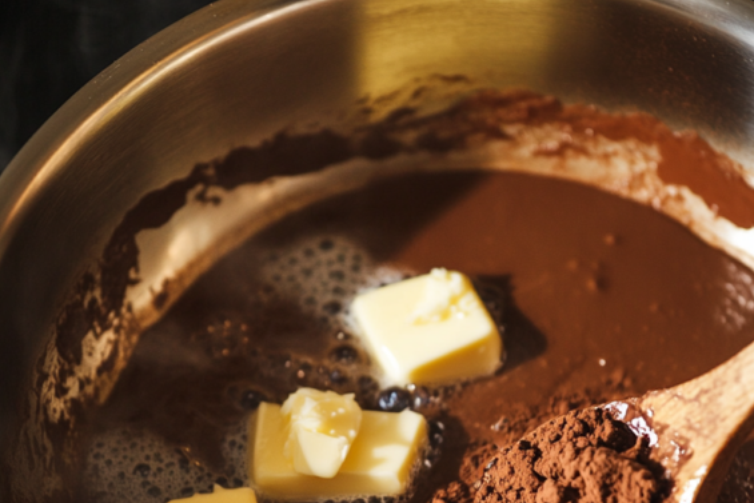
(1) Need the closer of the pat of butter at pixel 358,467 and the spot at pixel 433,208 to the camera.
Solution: the pat of butter at pixel 358,467
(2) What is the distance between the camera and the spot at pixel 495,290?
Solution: 49.7 cm
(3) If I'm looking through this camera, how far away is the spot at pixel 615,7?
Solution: 47.9 cm
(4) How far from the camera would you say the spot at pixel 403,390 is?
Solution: 47.6 cm
